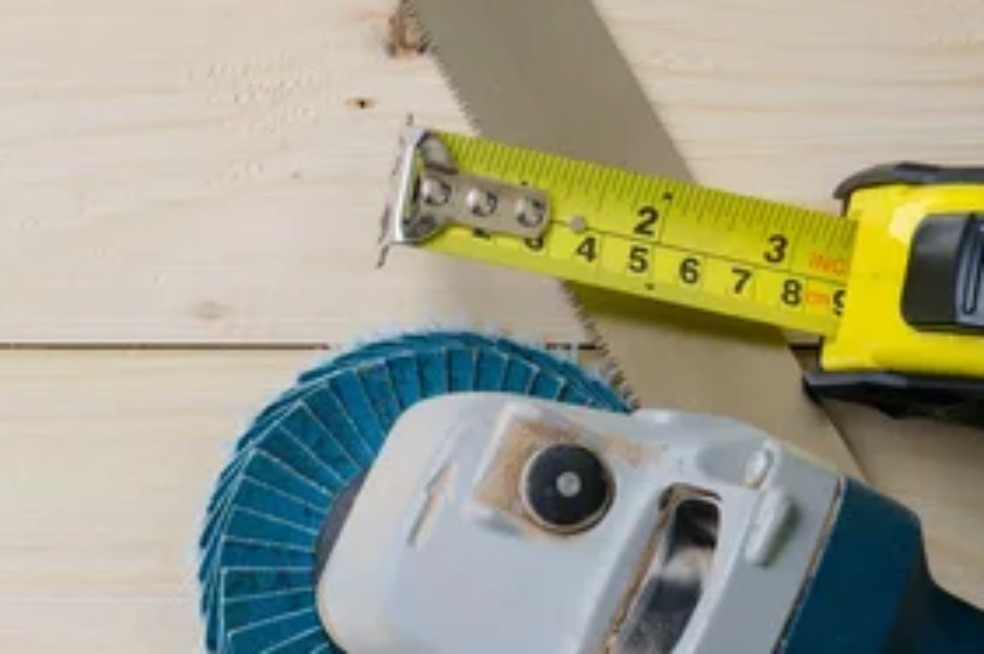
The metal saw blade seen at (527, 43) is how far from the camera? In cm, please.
65.1 cm

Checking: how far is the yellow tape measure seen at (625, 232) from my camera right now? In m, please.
0.626 m

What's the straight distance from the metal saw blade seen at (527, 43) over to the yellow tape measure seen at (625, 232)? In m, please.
0.049 m

